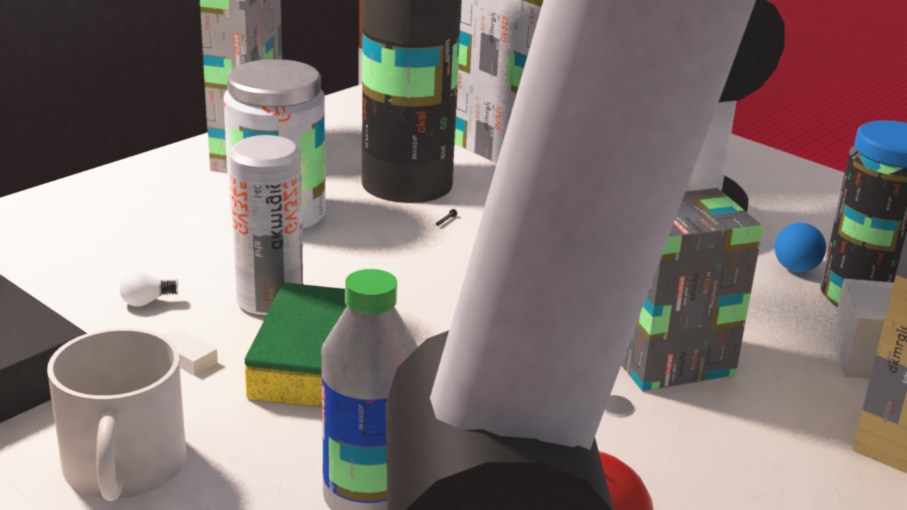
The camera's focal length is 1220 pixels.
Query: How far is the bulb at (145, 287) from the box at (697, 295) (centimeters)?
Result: 41.8 cm
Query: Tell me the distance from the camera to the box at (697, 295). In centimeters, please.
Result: 85.7 cm
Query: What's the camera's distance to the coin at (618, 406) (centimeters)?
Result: 86.2 cm
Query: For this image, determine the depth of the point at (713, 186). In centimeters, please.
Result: 107.6 cm
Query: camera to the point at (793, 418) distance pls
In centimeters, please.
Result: 86.2 cm
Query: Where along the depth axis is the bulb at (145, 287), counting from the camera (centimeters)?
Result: 94.2 cm
